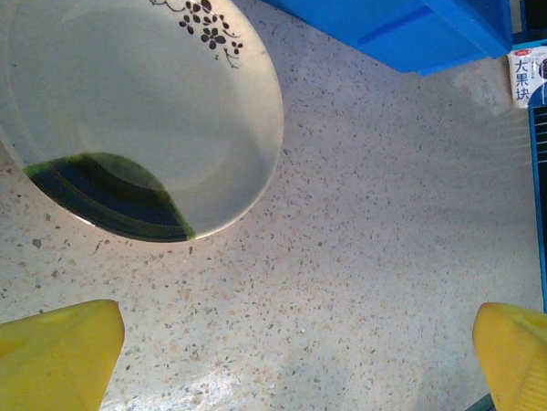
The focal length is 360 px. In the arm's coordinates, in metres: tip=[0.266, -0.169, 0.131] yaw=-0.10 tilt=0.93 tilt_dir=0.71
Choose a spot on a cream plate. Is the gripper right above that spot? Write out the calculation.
Cream plate: pixel (142, 111)
Going straight down, the gripper lands at: (138, 283)
Gap right in the image ≈ -0.005 m
Gap up in the image ≈ 0.090 m
Image right, in the arm's axes = (cos(yaw), sin(yaw)) = (cos(-0.10), sin(-0.10)) = (0.995, -0.100)
Image up, in the arm's axes = (-sin(yaw), cos(yaw)) = (0.100, 0.995)
Move = gap right × image right + gap up × image up = -0.005 × (0.995, -0.100) + 0.090 × (0.100, 0.995) = (0.004, 0.090) m
New position = tip + move = (0.266, -0.169) + (0.004, 0.090) = (0.270, -0.079) m
Distance to move = √(0.004² + 0.090²) = 0.090 m
Lined up (within 0.02 m)? 0.090 ≥ 0.02, so no
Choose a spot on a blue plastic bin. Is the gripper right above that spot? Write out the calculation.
Blue plastic bin: pixel (426, 23)
Going straight down, the gripper lands at: (138, 283)
Gap right in the image ≈ 0.169 m
Gap up in the image ≈ 0.182 m
Image right, in the arm's axes = (cos(yaw), sin(yaw)) = (cos(-0.10), sin(-0.10)) = (0.995, -0.100)
Image up, in the arm's axes = (-sin(yaw), cos(yaw)) = (0.100, 0.995)
Move = gap right × image right + gap up × image up = 0.169 × (0.995, -0.100) + 0.182 × (0.100, 0.995) = (0.186, 0.164) m
New position = tip + move = (0.266, -0.169) + (0.186, 0.164) = (0.452, -0.005) m
Distance to move = √(0.186² + 0.164²) = 0.248 m
Lined up (within 0.02 m)? 0.248 ≥ 0.02, so no
